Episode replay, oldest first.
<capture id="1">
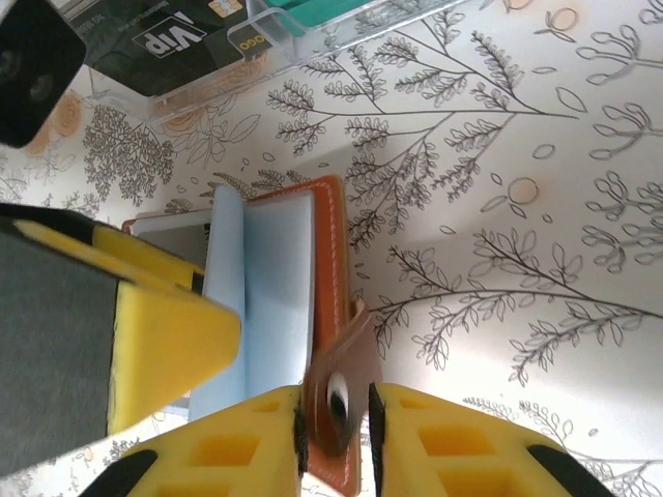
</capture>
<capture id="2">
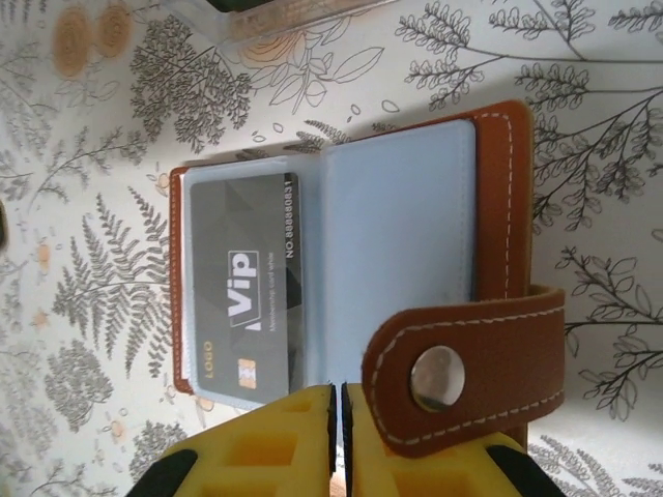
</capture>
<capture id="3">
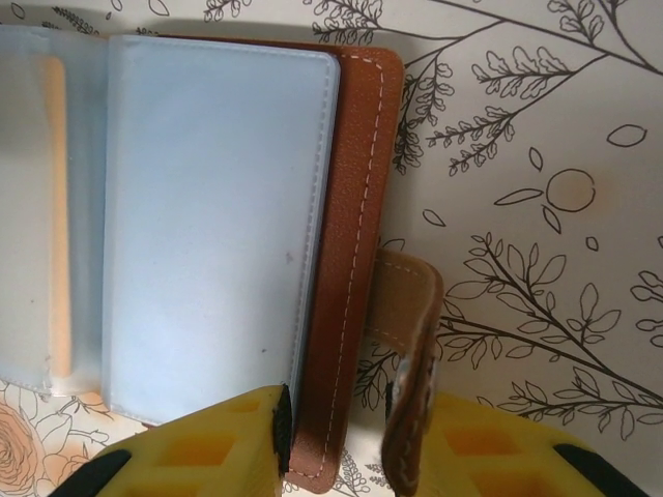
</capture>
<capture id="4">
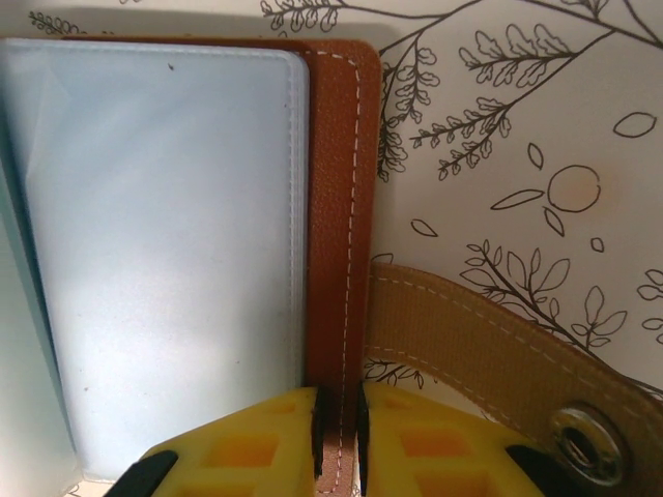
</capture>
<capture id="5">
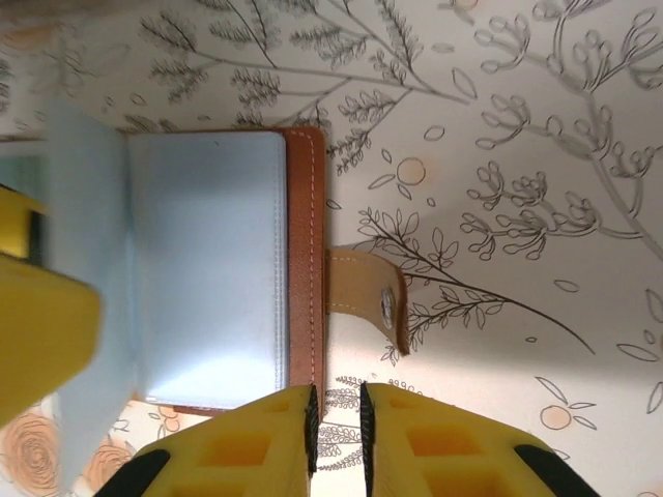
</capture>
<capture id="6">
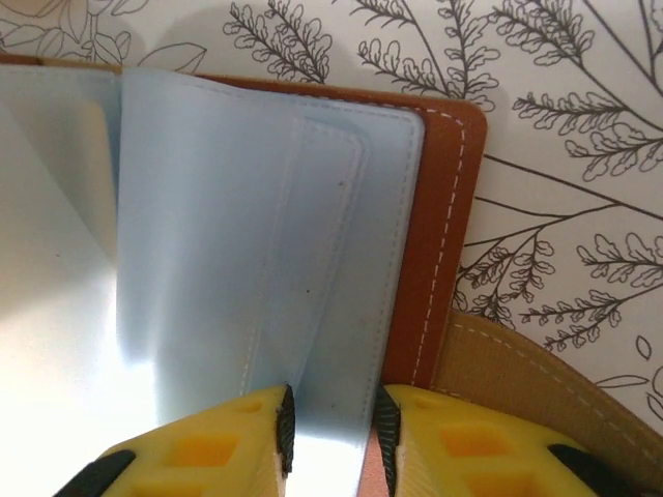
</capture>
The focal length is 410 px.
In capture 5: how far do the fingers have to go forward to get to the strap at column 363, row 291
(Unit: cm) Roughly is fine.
Roughly 5 centimeters

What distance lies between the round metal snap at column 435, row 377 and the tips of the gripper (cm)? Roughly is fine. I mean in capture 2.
Roughly 4 centimeters

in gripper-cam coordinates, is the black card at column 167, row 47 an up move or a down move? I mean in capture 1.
Up

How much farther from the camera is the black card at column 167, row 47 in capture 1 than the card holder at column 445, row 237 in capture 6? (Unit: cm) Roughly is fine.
10 centimeters

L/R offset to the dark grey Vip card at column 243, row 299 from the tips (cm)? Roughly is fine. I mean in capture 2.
Left 4 centimeters

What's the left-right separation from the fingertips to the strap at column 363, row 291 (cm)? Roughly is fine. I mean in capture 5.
Right 1 centimeter

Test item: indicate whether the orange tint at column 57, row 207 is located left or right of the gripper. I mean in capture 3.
Left

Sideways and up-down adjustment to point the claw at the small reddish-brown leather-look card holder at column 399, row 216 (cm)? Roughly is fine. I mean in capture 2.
Right 2 centimeters; up 3 centimeters

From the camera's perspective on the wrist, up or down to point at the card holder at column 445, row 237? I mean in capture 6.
Up

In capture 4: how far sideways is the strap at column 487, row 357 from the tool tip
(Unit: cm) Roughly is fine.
Right 3 centimeters

